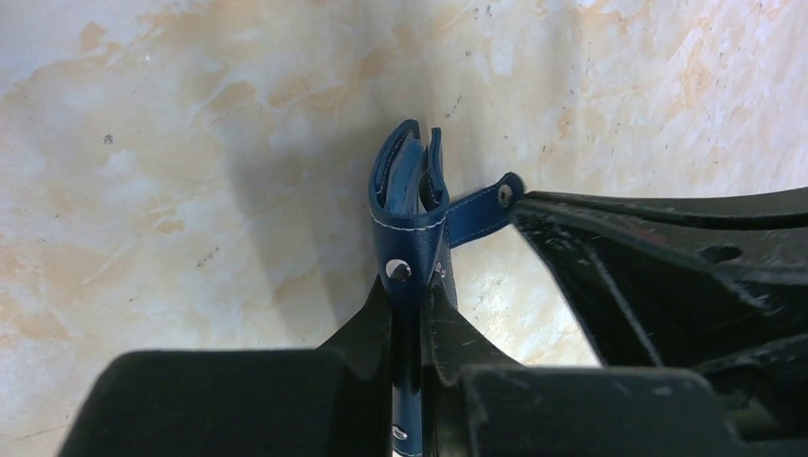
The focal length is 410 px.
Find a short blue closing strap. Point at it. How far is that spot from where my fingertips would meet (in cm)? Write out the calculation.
Where the fingertips would meet: at (410, 282), depth ≈ 14.9 cm
Short blue closing strap: at (478, 211), depth ≈ 17.5 cm
Ahead = object depth − fingertip depth = 17.5 − 14.9 = 2.6 cm
Right of the fingertips ≈ 2.9 cm
Down from the fingertips ≈ -2.6 cm
Total distance = √(ahead² + right² + down²) = √(2.6² + 2.9² + (-2.6)²) = 4.7 cm
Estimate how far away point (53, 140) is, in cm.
10.7
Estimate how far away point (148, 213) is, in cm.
12.4
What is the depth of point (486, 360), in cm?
7.5
